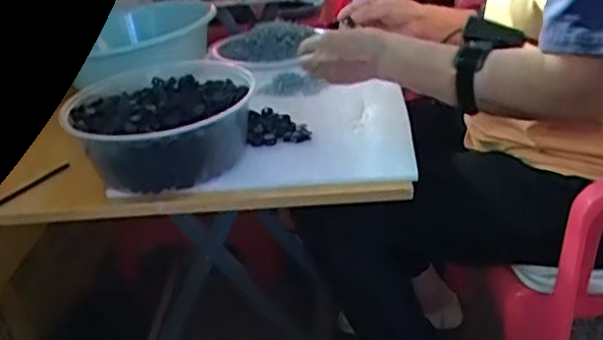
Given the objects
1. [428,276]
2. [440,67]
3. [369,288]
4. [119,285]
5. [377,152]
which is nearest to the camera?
[440,67]

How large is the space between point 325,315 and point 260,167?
46.1 centimetres

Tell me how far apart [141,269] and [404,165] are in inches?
36.66

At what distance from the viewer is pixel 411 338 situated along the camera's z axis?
988mm

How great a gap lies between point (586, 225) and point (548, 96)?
0.513 ft

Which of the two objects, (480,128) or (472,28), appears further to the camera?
(480,128)

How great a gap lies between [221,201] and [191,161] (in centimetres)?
5.9

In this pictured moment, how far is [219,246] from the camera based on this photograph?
96.8 cm

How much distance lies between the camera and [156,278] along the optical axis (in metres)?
1.527

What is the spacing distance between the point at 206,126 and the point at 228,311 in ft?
1.761

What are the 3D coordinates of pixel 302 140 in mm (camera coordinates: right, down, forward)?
(2, -39, 822)

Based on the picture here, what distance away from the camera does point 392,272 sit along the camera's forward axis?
3.092 ft

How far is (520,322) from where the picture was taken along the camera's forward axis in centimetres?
83.3

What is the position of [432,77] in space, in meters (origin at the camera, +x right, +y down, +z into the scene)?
(0.153, -0.108, 0.739)

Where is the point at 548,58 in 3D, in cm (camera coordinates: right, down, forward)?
(25.3, -11.4, 64.9)

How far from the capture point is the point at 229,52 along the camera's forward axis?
1126 mm

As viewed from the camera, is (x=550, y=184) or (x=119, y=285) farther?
(x=119, y=285)

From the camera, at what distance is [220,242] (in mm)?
965

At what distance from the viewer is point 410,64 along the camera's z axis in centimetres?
75.8

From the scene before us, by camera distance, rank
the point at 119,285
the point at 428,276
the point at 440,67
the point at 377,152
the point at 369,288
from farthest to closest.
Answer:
the point at 119,285, the point at 428,276, the point at 369,288, the point at 377,152, the point at 440,67

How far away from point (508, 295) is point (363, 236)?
21.0cm

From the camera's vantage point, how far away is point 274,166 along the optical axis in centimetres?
81.0
